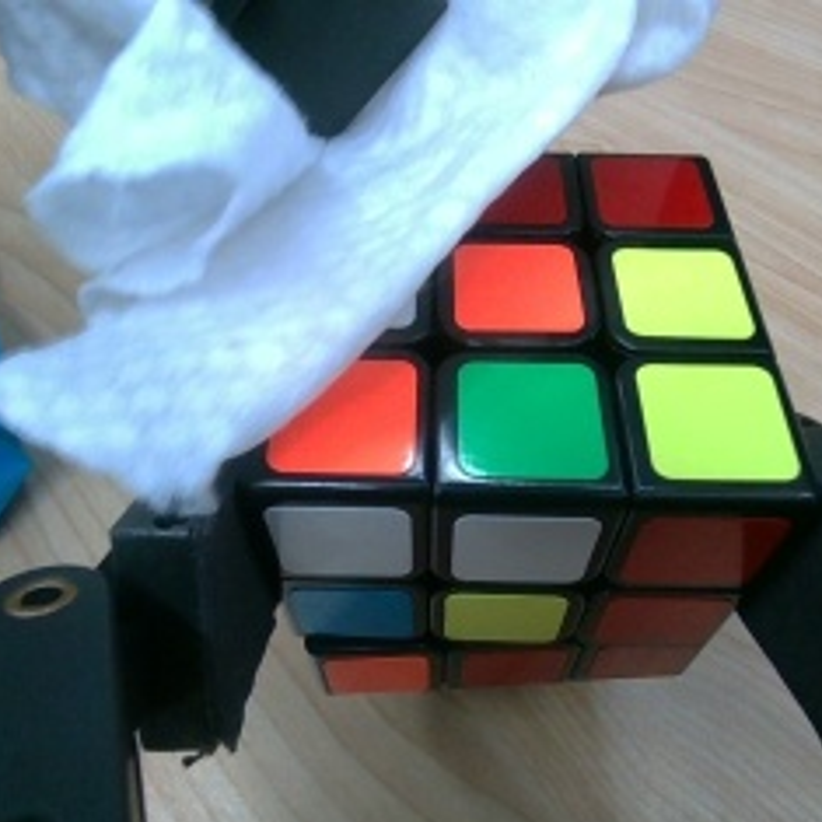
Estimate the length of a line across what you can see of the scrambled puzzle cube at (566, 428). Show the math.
Physical size ~ 5.2 cm
Opposite edges: (260, 531), (774, 360)
Size in the image = sqrt((774 - 260)**2 + (531 - 360)**2) = 542 px
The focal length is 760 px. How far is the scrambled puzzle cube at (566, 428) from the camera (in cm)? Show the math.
Depth = focal length * physical size / size in the image = 760 * 5.2 / 542 = 7.3 cm
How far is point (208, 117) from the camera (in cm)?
6.6
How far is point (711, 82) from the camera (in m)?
0.282
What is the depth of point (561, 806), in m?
0.132
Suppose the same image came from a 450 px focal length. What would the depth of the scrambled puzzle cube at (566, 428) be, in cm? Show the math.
Depth = focal length * physical size / size in the image = 450 * 5.2 / 542 = 4.3 cm
